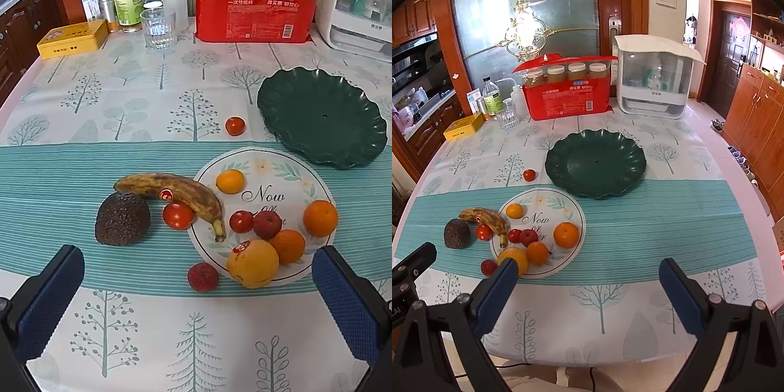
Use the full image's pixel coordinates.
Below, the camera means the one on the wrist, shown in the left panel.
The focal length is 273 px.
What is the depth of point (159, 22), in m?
0.557
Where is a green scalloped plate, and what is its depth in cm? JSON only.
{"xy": [322, 117], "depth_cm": 42.9}
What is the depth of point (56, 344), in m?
0.244
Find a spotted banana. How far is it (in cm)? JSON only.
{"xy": [172, 190], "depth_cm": 33.0}
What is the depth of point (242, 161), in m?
0.389
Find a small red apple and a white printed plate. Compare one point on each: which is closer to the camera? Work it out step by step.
Small red apple: at (266, 225), depth ≈ 30.3 cm
White printed plate: at (290, 168), depth ≈ 37.8 cm
Depths: 30.3 < 37.8
Closer to the camera: small red apple
